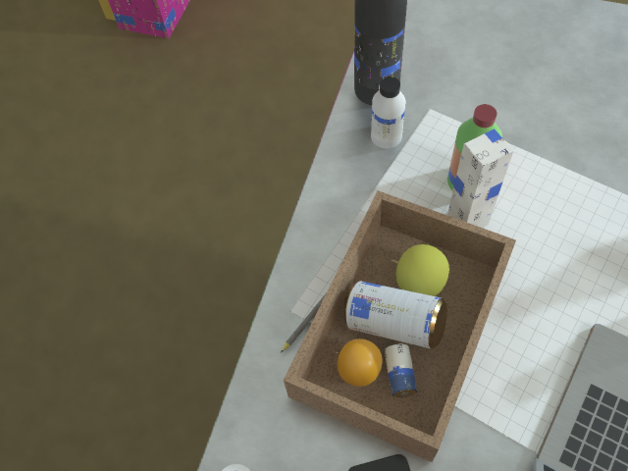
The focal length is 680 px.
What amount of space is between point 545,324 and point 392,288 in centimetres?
22.3

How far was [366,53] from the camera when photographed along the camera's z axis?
1.035 metres

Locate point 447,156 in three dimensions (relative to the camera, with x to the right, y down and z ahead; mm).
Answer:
(211, -124, 1073)

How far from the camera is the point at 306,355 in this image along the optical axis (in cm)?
85.4

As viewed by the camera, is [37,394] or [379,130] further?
[37,394]

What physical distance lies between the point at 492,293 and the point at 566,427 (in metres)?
0.187

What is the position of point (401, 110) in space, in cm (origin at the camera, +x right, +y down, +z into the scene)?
(13.1, -18.7, 101.9)

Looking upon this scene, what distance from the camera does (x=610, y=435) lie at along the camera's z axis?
841 millimetres

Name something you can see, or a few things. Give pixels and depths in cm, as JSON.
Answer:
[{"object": "battery", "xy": [400, 371], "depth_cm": 87.0}, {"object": "bottle", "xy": [388, 114], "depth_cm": 101.5}, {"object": "pen", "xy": [302, 325], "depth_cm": 93.7}, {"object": "can", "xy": [395, 314], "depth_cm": 86.1}]

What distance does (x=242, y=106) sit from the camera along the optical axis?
6.306ft

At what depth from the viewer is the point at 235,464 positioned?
84.2 centimetres

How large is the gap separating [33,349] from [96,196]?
430 millimetres

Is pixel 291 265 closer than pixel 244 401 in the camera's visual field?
No

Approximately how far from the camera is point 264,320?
3.131ft

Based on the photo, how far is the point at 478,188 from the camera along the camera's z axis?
0.885 meters

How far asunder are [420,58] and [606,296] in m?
0.507

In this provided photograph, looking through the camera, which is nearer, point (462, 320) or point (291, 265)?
point (462, 320)

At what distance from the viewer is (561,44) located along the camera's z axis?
1.178 meters
